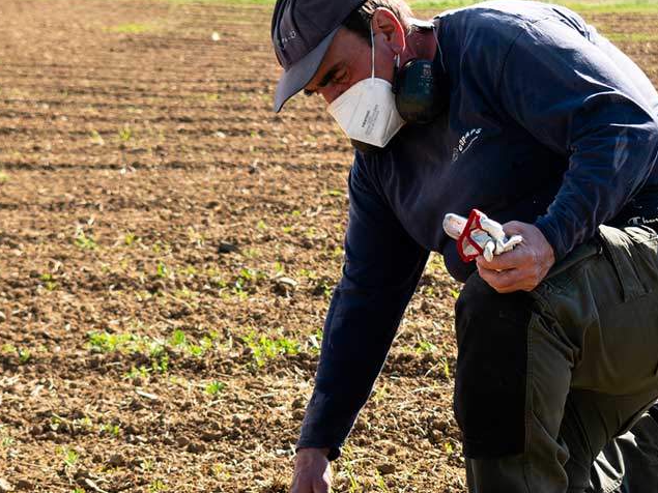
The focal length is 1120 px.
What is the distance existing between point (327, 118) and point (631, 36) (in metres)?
11.6

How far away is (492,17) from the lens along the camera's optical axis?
2.87 metres

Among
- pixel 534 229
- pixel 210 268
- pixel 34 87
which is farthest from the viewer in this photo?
pixel 34 87

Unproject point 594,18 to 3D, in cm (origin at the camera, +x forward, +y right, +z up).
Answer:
(2619, 623, 538)

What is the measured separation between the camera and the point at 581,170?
2564 mm

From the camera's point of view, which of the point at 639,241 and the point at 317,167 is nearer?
the point at 639,241

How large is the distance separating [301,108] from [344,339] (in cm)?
891

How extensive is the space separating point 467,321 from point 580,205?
1.25ft

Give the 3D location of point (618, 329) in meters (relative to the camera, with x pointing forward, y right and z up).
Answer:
(2.71, 0.71, -0.20)

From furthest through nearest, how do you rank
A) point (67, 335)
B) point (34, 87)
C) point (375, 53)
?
point (34, 87)
point (67, 335)
point (375, 53)

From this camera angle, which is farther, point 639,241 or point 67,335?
point 67,335

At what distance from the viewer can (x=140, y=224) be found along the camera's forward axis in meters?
7.02

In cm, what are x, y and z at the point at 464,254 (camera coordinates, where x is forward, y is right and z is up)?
(250, 30, -2)

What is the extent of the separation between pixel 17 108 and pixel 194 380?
761 centimetres

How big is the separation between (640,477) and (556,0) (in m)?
33.0

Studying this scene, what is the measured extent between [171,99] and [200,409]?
27.8 feet

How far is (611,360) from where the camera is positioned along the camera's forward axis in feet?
8.98

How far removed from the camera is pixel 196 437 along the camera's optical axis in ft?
13.3

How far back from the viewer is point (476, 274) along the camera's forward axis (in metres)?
2.73

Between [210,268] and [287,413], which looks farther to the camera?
[210,268]

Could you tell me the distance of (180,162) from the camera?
352 inches

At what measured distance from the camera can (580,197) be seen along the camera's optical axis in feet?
8.33

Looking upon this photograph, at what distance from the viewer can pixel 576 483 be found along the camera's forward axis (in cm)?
286
